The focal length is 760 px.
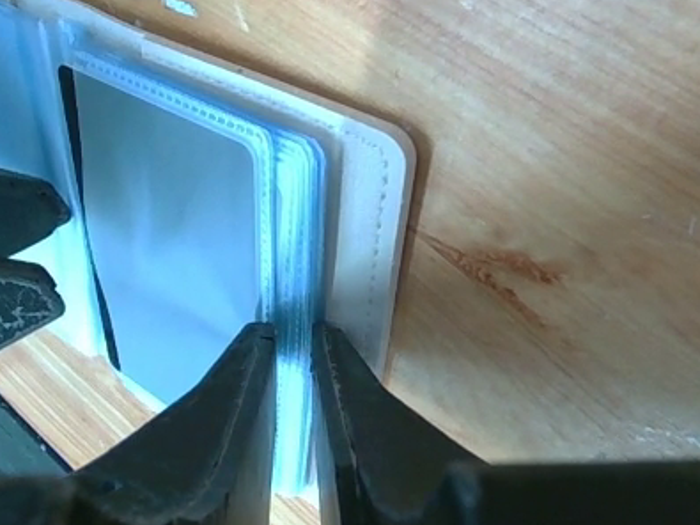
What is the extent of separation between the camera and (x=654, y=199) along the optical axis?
4.00 inches

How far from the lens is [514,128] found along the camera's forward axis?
0.356 ft

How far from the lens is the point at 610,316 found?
0.11 meters

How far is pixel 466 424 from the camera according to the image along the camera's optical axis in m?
0.14

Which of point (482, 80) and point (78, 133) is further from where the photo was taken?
point (78, 133)

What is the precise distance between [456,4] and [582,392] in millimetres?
63

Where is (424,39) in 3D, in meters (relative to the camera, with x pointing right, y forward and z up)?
(0.011, 0.110, 0.032)

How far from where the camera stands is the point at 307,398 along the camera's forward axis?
0.16 metres

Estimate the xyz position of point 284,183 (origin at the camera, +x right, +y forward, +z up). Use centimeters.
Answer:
(-1.1, 13.0, 1.4)

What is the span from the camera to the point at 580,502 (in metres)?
0.03

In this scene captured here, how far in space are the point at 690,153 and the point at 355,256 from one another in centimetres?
5.7

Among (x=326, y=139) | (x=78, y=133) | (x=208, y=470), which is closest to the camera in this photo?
(x=208, y=470)

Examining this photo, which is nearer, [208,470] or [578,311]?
[208,470]

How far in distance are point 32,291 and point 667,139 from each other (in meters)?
0.12

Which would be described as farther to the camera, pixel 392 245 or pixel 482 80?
pixel 392 245

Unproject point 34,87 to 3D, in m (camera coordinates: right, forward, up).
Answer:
(-0.070, 0.164, 0.039)

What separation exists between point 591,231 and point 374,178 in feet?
0.11

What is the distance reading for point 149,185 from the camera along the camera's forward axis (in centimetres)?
15.3

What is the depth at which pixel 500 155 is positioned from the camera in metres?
0.11

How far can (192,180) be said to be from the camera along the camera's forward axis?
145mm

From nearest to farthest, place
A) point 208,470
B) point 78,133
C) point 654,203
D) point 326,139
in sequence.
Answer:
point 208,470
point 654,203
point 326,139
point 78,133

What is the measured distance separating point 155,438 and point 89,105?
0.298 ft

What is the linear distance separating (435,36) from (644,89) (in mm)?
30
